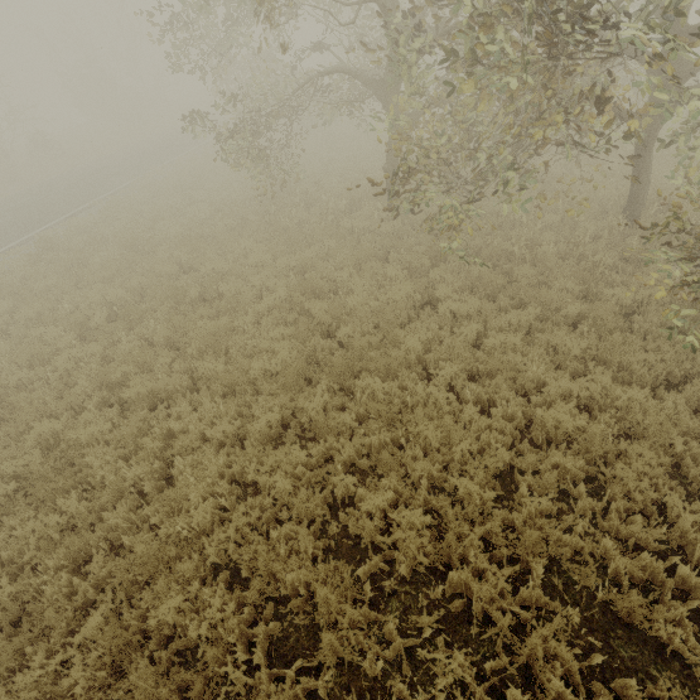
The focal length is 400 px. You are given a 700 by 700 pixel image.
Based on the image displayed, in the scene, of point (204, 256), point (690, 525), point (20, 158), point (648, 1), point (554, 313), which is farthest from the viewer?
point (20, 158)

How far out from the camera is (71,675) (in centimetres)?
436

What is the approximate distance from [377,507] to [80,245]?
573 inches

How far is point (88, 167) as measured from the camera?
25.4m

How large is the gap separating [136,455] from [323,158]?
17290 mm

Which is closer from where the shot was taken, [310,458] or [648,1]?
[648,1]

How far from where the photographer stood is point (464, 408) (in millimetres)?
6198

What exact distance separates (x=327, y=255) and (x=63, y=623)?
887 centimetres

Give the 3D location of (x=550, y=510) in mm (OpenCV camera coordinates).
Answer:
(2502, 1979, 4983)

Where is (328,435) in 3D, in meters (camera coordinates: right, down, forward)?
(-0.32, 1.35, 6.52)

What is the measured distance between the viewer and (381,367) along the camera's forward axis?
6.96 m

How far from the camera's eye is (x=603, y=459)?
17.1ft

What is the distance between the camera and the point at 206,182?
60.9 feet

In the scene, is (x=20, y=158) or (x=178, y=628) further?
(x=20, y=158)

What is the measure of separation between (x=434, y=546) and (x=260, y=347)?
17.0ft

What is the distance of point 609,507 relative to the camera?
16.8ft

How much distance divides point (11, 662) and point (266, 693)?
9.22 ft

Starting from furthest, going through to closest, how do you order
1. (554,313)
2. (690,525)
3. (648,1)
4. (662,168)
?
(662,168), (554,313), (690,525), (648,1)

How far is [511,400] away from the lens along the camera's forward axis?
5.99 meters

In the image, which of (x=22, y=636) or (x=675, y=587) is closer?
(x=675, y=587)

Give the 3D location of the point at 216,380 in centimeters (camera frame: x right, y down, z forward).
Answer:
(-246, 54, 765)

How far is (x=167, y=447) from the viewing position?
22.2 ft
